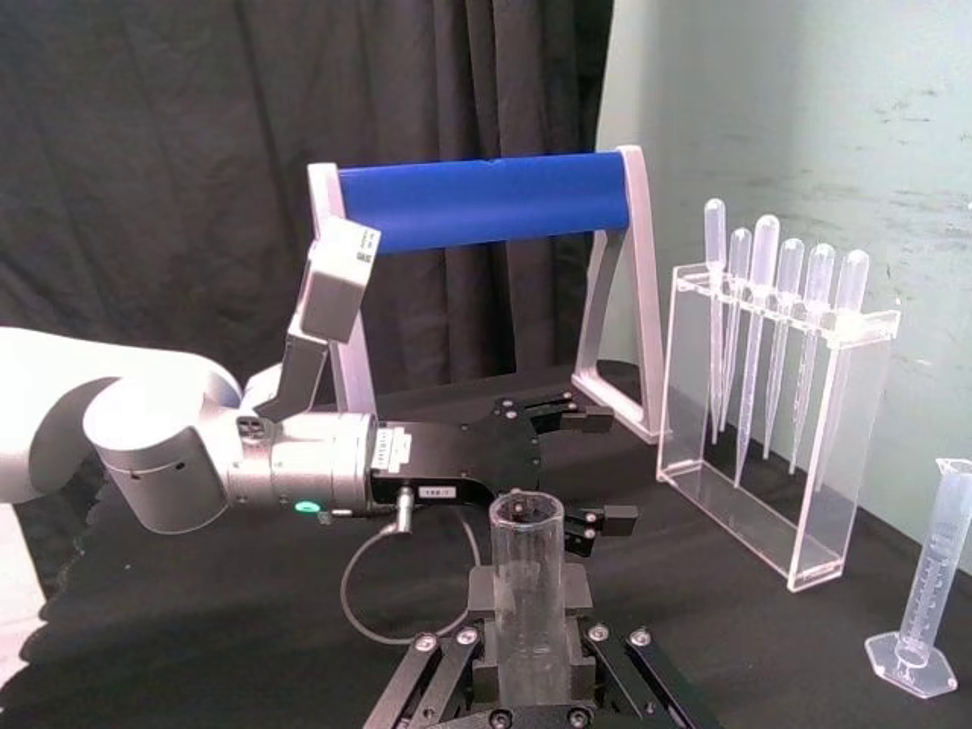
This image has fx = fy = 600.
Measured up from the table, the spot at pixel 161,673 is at 0 mm.
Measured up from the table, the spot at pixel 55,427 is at 157 mm.
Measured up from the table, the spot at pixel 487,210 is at 228 mm.
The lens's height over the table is 299 mm.
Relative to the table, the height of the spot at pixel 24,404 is 173 mm.
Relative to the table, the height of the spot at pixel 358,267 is 245 mm.
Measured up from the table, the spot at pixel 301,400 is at 173 mm.
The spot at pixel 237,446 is 142 mm above the table.
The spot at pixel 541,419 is 123 mm above the table.
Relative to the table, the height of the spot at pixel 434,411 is 0 mm.
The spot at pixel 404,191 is 249 mm above the table.
